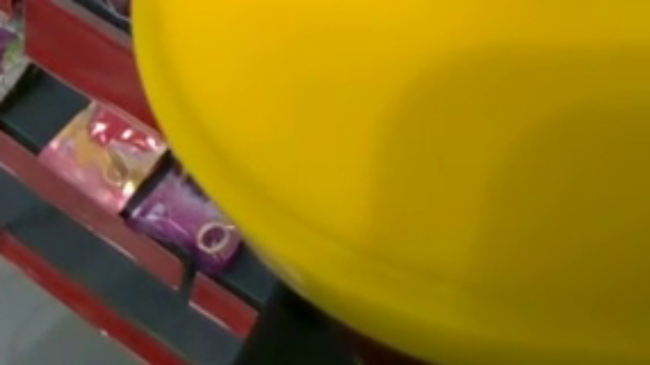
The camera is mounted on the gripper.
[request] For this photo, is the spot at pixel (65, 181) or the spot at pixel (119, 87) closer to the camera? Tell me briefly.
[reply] the spot at pixel (119, 87)
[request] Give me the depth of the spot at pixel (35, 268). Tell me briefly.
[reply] Roughly 47.4 inches.
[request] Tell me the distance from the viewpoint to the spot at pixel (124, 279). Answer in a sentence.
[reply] The depth is 46.0 inches.
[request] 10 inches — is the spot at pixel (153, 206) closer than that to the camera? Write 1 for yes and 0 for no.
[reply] 0
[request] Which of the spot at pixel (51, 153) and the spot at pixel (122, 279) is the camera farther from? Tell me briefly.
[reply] The spot at pixel (122, 279), I'd say.
